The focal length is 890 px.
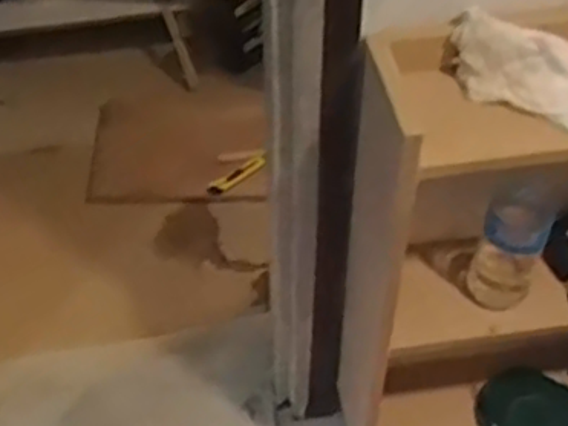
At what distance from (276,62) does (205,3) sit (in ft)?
4.320

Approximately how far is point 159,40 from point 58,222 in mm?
556

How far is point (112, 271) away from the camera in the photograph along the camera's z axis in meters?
1.704

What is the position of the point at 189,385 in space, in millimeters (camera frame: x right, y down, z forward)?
(-162, 293, 1528)

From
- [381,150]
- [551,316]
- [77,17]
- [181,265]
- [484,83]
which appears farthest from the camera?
[77,17]

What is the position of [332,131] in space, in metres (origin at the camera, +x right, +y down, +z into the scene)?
(0.057, -0.095, 1.032)

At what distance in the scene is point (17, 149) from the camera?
6.684 ft

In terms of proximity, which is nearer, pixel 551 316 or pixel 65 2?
pixel 551 316

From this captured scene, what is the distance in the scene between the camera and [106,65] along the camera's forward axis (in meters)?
2.056

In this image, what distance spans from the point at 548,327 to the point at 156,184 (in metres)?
1.006

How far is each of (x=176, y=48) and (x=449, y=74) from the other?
129.3 cm

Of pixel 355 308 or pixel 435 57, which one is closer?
pixel 435 57

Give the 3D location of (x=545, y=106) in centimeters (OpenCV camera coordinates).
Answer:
(27.1, -11.0, 93.4)

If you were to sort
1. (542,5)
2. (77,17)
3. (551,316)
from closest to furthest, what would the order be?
(551,316)
(542,5)
(77,17)

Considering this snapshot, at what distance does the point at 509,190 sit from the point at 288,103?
30.4cm

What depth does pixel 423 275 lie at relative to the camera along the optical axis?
3.967 ft

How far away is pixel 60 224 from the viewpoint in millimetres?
2021

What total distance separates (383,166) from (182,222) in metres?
0.928

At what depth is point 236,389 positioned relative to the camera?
5.200ft

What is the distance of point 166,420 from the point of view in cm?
150.5

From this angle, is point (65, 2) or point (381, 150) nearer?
point (381, 150)

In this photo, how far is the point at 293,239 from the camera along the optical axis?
119.6 cm

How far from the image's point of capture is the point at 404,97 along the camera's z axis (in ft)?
3.316
